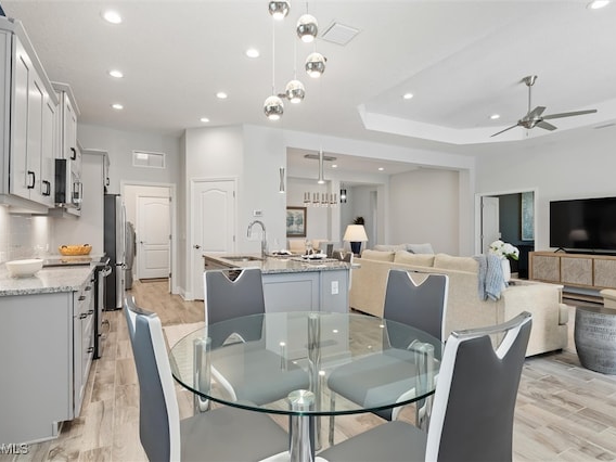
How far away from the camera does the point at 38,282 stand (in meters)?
2.15

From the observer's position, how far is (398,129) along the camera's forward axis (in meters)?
6.27

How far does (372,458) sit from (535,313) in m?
2.91

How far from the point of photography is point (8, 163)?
1846 millimetres

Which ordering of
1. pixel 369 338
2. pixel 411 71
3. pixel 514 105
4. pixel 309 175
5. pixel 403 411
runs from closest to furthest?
pixel 369 338 < pixel 403 411 < pixel 411 71 < pixel 514 105 < pixel 309 175

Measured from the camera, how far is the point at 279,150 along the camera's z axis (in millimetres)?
6022

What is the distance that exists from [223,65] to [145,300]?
4.13 m

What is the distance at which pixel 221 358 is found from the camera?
1.62 metres

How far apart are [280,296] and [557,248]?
613 cm

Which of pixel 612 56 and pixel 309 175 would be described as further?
pixel 309 175

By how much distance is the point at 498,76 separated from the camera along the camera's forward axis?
4404 millimetres

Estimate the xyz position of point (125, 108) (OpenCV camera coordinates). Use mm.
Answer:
(-2577, -1716, 5008)

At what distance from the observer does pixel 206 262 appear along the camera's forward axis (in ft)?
14.7

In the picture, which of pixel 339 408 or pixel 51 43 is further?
pixel 51 43

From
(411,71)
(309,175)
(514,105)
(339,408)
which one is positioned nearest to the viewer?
(339,408)

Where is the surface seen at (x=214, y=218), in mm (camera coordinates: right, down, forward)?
(-1560, -205, 5928)

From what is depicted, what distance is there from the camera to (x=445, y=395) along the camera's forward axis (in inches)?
36.0

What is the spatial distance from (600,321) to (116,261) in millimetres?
5598

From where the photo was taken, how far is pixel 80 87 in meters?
4.21

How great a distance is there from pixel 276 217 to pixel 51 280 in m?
3.92

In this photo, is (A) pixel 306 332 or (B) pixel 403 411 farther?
(B) pixel 403 411

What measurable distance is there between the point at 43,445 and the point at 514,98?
20.5 ft

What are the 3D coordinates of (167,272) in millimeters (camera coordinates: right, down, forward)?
(-3422, 1018, 8669)
